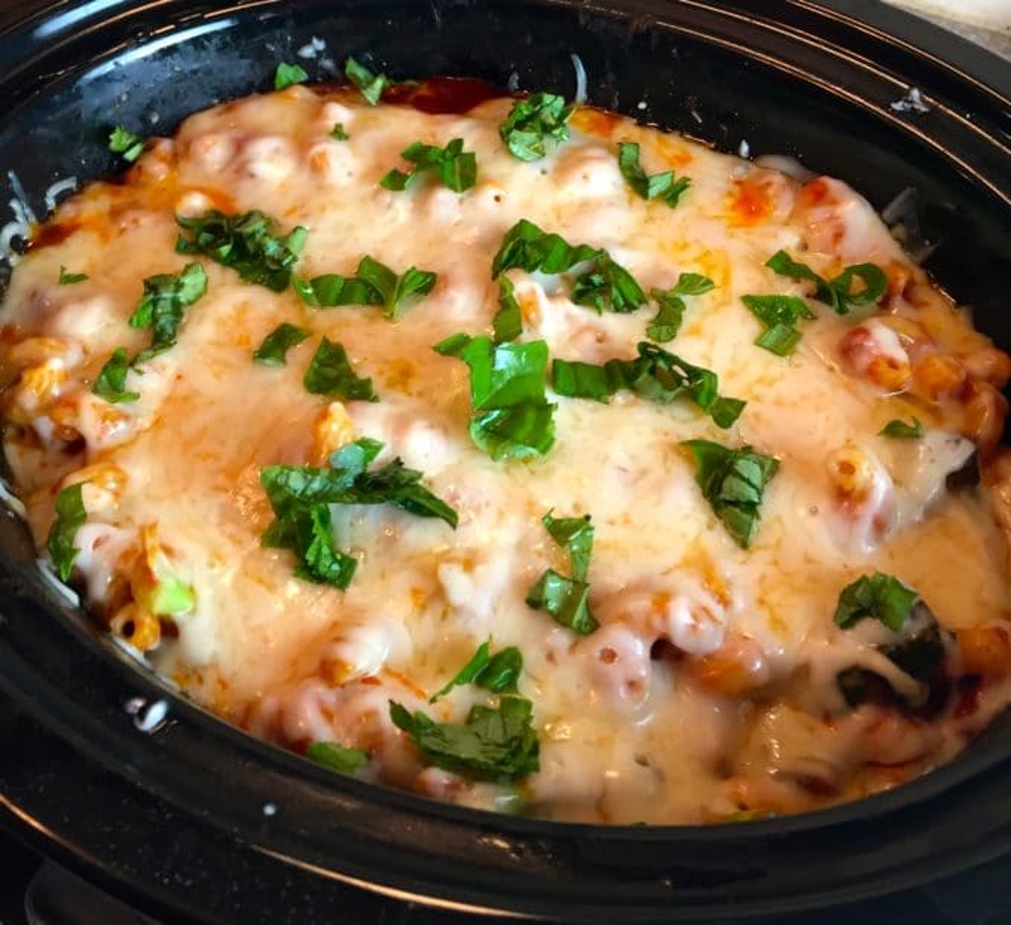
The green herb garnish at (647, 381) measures 14 mm across.
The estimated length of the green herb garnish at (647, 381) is 50 mm.
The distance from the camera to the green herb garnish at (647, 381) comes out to 451 mm.
